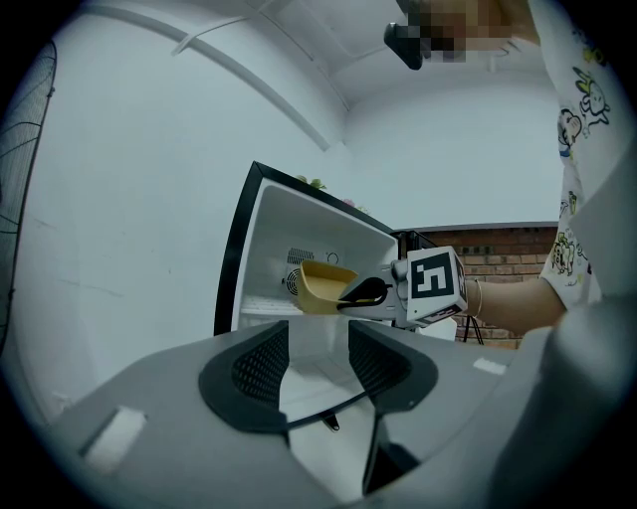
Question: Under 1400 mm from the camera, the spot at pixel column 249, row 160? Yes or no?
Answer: yes

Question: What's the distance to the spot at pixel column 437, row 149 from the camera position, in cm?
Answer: About 71.4 cm.

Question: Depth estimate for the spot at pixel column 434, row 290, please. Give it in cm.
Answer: Around 14.2 cm.

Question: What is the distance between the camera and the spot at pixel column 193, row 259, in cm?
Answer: Depth: 46.2 cm.

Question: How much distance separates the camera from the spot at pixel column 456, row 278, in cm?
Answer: It's roughly 12.7 cm from the lens.

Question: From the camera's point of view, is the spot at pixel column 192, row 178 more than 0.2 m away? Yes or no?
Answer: yes

